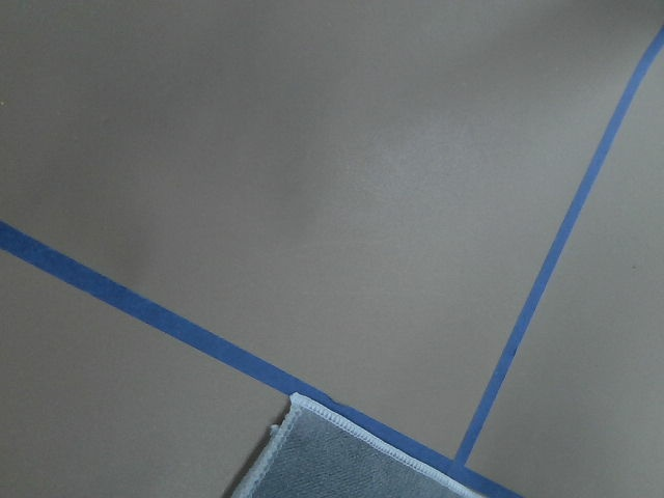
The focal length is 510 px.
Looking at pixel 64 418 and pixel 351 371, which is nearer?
pixel 64 418

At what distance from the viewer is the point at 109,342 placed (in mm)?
231

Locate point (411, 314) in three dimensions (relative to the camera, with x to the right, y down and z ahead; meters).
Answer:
(0.021, 0.039, 0.304)

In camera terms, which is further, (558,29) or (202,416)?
(558,29)

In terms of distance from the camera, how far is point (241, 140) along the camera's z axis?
0.255m

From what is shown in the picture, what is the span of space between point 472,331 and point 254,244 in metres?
0.150

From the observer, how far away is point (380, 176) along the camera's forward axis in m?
0.288

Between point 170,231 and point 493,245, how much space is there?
19.4 cm

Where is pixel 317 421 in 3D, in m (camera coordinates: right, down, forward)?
(-0.031, 0.092, 0.272)

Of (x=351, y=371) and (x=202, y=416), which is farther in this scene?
(x=351, y=371)

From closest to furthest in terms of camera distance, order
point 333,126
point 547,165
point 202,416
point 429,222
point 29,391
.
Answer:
1. point 29,391
2. point 202,416
3. point 333,126
4. point 429,222
5. point 547,165

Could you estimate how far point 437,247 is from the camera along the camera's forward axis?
0.309m

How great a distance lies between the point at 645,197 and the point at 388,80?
0.228 m

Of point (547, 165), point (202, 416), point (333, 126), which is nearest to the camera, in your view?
point (202, 416)

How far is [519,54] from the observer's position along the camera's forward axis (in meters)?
0.329

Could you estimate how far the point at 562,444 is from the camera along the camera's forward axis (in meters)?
0.361

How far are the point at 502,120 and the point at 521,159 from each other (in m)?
0.029

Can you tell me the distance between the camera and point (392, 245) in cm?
29.5

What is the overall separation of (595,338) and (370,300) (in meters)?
0.185

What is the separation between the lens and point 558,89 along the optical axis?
0.345 meters

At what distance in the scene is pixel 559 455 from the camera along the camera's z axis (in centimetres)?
36.0

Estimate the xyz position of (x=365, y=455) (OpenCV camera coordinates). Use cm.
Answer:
(-0.6, 11.6, 28.4)

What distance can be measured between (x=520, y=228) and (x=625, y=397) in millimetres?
167
